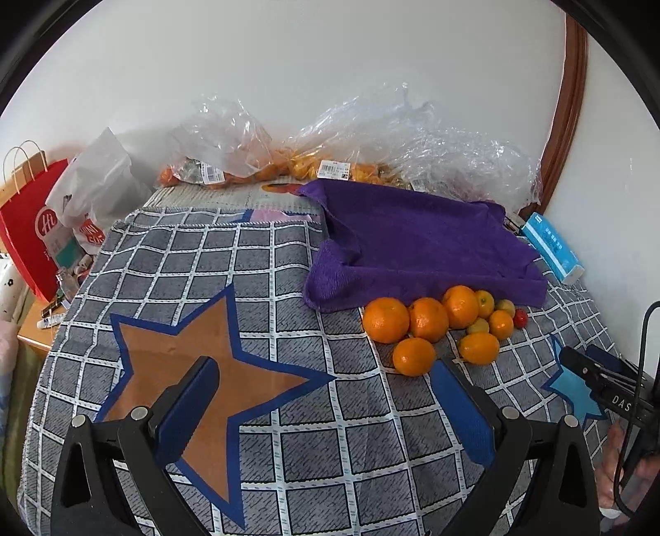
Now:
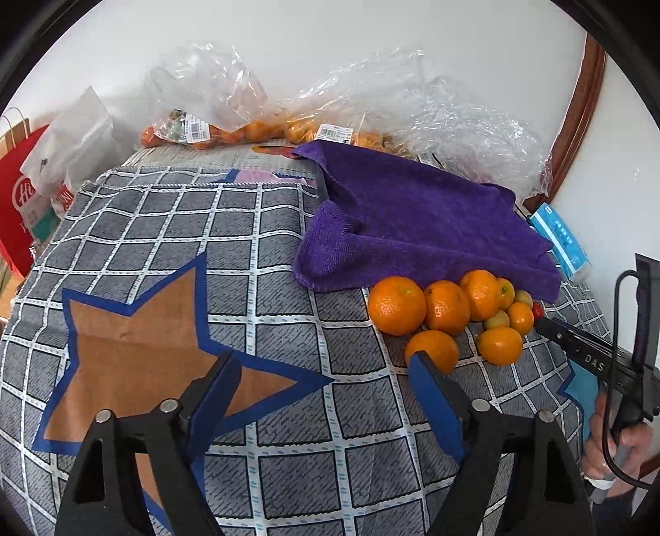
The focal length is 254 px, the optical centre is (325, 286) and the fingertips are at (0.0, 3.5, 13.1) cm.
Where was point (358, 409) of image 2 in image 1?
[355, 399]
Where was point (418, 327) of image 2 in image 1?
[404, 335]
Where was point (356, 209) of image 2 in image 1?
[353, 241]
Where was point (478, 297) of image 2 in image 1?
[456, 309]
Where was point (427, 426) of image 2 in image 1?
[413, 413]
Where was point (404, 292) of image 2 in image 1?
[390, 309]
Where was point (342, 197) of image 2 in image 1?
[341, 231]
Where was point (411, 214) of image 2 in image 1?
[402, 240]
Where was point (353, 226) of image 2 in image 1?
[349, 258]
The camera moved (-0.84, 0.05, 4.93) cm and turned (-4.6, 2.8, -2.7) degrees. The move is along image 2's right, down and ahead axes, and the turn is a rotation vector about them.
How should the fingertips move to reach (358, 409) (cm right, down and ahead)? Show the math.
Same point in image 1: (355, 399)
Lens distortion: small
Corrected for the turn = (355, 399) rotated by (4.6, -2.8, 2.7) degrees = (337, 376)
Disparity in y = 376 - 409 = -33 px
Pixels from centre = 376 - 286 = 90 px
Depth = (focal length · move down - pixels from centre · move ahead) / disparity = (254 · 0.05 - 90 · 4.93) / (-33) = (12.7 - 443.7) / (-33) = -431 / (-33) = 13.1 cm
Right of the camera ≈ 1.8 cm
Down from the camera ≈ 6.9 cm
Offset = (right, down, depth) - fingertips = (1.8, 6.9, 13.1) - (0.0, 3.5, 13.1) = (1.8, 3.4, 0.0) cm
Would the fingertips close on that exact spot? no
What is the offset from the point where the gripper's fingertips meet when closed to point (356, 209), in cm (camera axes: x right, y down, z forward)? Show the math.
Same point in image 1: (353, 241)
Lens distortion: small
Corrected for the turn = (353, 241) rotated by (4.6, -2.8, 2.7) degrees = (343, 221)
Disparity in x = 343 - 356 = -13 px
Pixels from centre = 343 - 325 = 18 px
Depth = (focal length · move right - pixels from centre · move ahead) / disparity = (254 · (-0.84) - 18 · 4.93) / (-13) = (-213.36 - 88.74) / (-13) = -302.1 / (-13) = 23.2 cm
Right of the camera ≈ 2.9 cm
Down from the camera ≈ -7.3 cm
Offset = (right, down, depth) - fingertips = (2.9, -7.3, 23.2) - (0.0, 3.5, 13.1) = (2.9, -10.8, 10.1) cm
Would the fingertips close on that exact spot? no
